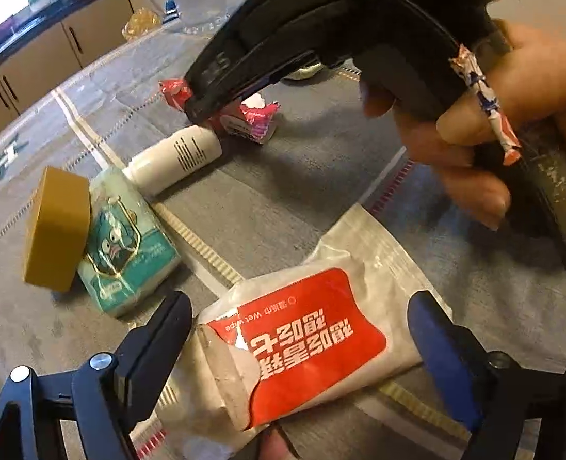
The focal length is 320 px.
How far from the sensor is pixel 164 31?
0.43 meters

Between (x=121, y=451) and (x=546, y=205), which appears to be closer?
(x=121, y=451)

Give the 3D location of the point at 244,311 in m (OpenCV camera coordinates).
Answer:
(-0.014, 0.030, 0.114)

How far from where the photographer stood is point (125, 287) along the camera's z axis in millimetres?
149

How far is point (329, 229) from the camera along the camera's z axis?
6.71 inches

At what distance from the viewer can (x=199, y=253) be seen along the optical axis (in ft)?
0.57

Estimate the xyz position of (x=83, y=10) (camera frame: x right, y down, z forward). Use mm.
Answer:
(-899, -929, 927)

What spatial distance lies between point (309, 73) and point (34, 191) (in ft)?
0.93

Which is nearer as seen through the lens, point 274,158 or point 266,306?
point 266,306

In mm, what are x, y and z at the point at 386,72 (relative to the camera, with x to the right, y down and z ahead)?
(37, -57, 101)

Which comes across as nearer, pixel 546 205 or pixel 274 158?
pixel 546 205

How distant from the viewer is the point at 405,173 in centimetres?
18.5

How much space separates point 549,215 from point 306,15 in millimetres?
114

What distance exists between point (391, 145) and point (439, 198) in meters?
0.05

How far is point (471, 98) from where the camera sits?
8.0cm

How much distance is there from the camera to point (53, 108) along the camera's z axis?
0.34 meters

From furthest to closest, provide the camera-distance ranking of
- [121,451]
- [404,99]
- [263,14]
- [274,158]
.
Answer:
[274,158]
[404,99]
[263,14]
[121,451]

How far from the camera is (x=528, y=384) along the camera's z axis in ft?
0.18

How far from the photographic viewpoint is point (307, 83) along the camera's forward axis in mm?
260

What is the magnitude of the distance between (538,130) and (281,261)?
13.4cm

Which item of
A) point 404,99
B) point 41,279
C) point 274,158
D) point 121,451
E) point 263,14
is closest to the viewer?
point 121,451

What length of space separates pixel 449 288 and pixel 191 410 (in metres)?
0.13

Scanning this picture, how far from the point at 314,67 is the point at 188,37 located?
10.22 inches
